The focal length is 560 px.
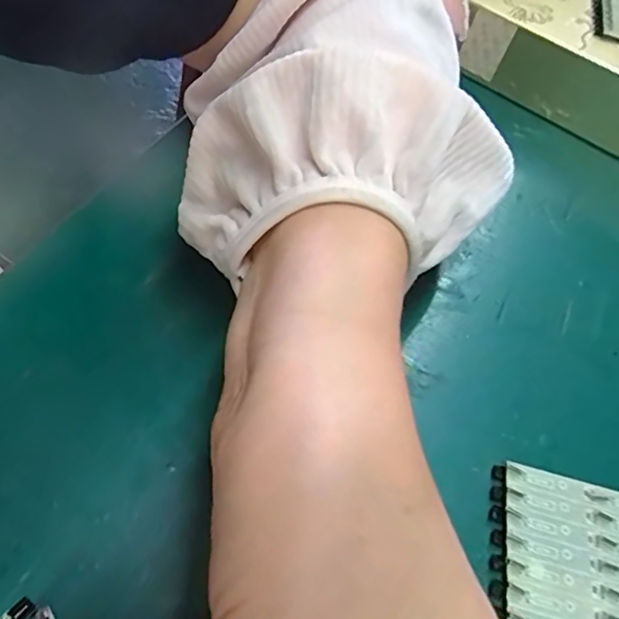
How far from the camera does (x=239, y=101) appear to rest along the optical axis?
0.638 ft

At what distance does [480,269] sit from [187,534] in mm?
177

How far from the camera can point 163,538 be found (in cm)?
18.8

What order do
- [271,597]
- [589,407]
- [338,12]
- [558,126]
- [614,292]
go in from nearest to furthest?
[271,597]
[338,12]
[589,407]
[614,292]
[558,126]

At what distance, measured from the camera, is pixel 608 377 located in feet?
0.828

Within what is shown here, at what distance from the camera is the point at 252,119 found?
186 mm

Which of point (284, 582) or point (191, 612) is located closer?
point (284, 582)

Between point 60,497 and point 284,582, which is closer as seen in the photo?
point 284,582

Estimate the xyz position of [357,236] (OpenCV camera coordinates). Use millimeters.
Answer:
(13, -21, 163)

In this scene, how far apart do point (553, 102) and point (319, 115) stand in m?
0.214

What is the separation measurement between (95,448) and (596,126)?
0.314 meters

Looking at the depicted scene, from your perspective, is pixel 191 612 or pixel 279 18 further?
pixel 279 18

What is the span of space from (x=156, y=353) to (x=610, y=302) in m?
0.212

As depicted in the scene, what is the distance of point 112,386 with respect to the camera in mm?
212

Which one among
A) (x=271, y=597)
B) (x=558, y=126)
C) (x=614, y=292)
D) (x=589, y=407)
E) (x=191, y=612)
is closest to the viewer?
(x=271, y=597)

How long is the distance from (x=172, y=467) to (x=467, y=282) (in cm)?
15.6

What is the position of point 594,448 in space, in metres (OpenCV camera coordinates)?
(0.110, 0.054, 0.232)

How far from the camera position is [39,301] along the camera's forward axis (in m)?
0.226

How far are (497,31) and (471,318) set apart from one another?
0.176 meters

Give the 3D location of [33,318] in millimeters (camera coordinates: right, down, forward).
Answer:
(-114, 3, 222)

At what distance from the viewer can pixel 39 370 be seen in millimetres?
210

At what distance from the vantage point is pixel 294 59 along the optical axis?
0.635 feet

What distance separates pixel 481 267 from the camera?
0.905 feet
